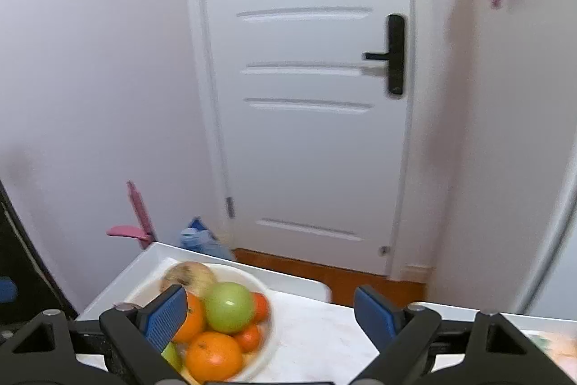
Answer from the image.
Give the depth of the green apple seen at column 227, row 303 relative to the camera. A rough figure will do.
Approximately 33 cm.
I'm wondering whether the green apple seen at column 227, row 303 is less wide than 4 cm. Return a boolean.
False
